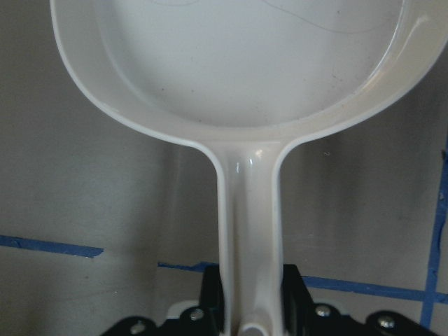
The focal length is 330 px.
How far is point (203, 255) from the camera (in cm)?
28.3
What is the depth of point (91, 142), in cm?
27.9
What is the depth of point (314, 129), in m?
0.167
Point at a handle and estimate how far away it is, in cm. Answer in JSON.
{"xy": [250, 253], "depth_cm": 15.5}
